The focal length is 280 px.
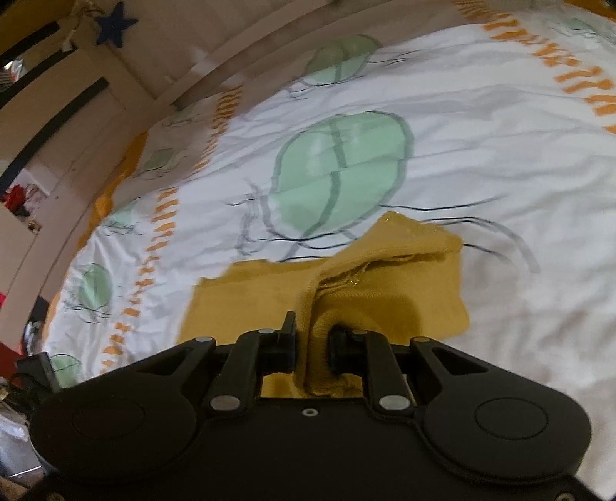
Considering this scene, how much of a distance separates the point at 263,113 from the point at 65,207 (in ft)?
2.685

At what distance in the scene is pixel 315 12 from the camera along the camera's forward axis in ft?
2.532

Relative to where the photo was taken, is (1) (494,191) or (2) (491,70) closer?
(1) (494,191)

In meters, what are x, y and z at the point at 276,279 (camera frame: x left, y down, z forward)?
(0.038, 0.033, 0.321)

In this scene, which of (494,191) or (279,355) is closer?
(279,355)

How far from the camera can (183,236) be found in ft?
1.775

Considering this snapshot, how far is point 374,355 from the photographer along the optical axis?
0.079 meters

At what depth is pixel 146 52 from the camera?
919 millimetres

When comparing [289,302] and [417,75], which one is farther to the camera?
[417,75]

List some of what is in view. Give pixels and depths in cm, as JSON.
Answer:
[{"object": "mustard-yellow knit garment", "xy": [270, 305], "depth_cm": 30.6}, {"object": "bed", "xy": [501, 154], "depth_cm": 25.0}]

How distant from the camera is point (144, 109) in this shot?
3.563 feet

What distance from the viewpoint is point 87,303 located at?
1.836 feet

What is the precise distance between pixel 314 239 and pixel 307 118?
1.102ft

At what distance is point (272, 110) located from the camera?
686 millimetres

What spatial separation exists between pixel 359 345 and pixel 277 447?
2.20 inches

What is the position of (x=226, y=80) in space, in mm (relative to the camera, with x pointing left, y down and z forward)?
(352, -715, 1017)

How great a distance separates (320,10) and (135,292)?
106.3 centimetres

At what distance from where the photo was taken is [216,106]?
903 millimetres
